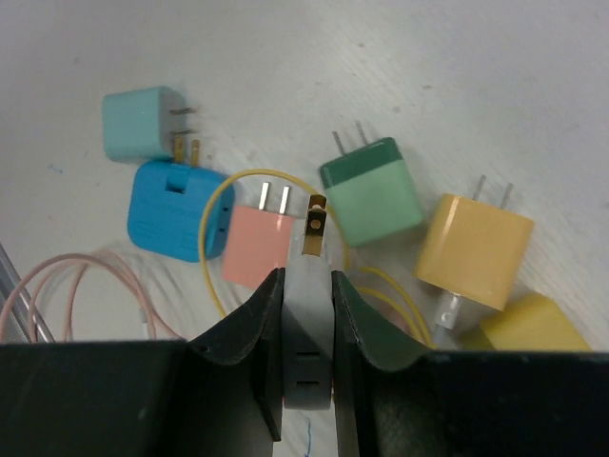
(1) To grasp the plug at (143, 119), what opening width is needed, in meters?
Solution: Around 0.048 m, I'd say.
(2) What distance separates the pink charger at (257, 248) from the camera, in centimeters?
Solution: That's 19.6 cm.
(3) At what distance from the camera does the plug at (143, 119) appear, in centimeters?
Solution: That's 21.7 cm.
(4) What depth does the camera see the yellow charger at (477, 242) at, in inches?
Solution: I'd estimate 6.4 in.
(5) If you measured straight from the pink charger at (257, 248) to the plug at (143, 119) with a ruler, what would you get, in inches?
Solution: Close to 4.1 in.
